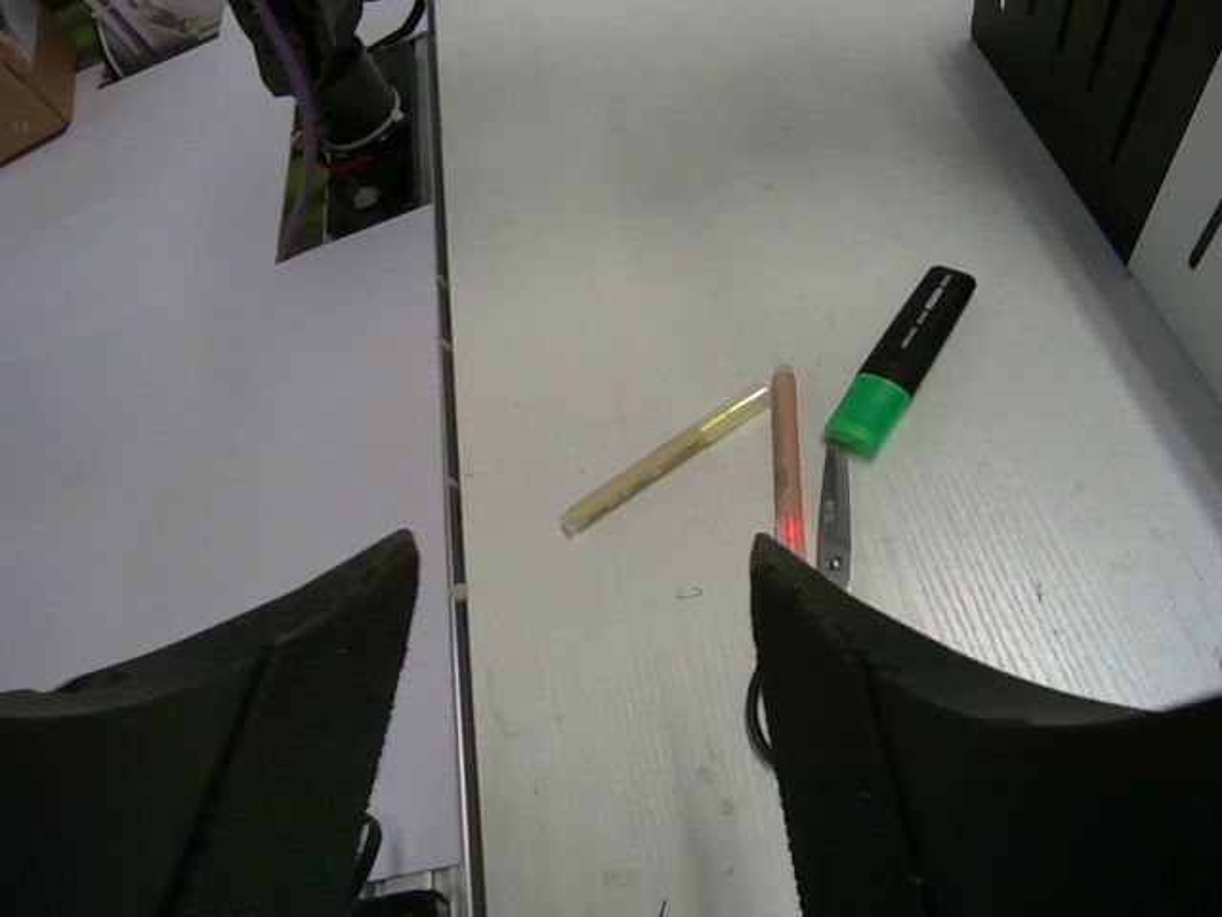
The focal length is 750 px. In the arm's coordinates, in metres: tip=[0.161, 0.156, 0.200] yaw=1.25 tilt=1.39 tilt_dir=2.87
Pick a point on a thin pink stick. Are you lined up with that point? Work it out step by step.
Thin pink stick: at (781, 447)
Where the gripper would land, going straight down: (720, 718)
Gap right in the picture ≈ 0.037 m
Gap up in the picture ≈ 0.119 m
Picture right, in the arm's axes = (cos(yaw), sin(yaw)) = (cos(1.25), sin(1.25)) = (0.315, 0.949)
Picture up, in the arm's axes = (-sin(yaw), cos(yaw)) = (-0.949, 0.315)
Move = gap right · picture right + gap up · picture up = 0.037 · (0.315, 0.949) + 0.119 · (-0.949, 0.315) = (-0.101, 0.073) m
New position = tip + move = (0.161, 0.156) + (-0.101, 0.073) = (0.060, 0.229) m
Distance to move = √((-0.101)² + 0.073²) = 0.125 m
Lined up (within 0.02 m)? 0.125 ≥ 0.02, so no
